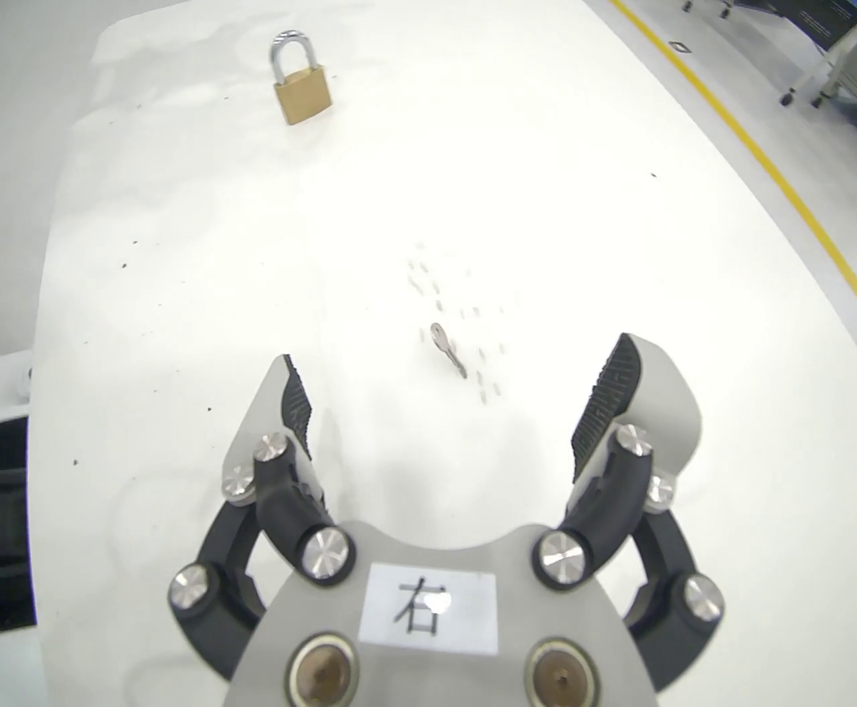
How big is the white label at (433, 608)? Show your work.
Actual size ≈ 2.2 cm
Edge pixels: (364, 602), (497, 615)
Size in the image = sqrt((497 - 364)^2 + (615 - 602)^2) = 134 px
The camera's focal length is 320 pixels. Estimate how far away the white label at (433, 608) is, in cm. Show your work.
Depth = focal length * actual size / size in the image = 320 * 2.2 / 134 = 5.3 cm
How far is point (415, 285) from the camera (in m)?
0.22
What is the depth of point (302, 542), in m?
0.06
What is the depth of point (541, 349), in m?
0.20
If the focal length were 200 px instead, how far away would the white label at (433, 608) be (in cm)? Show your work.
Depth = focal length * actual size / size in the image = 200 * 2.2 / 134 = 3.3 cm
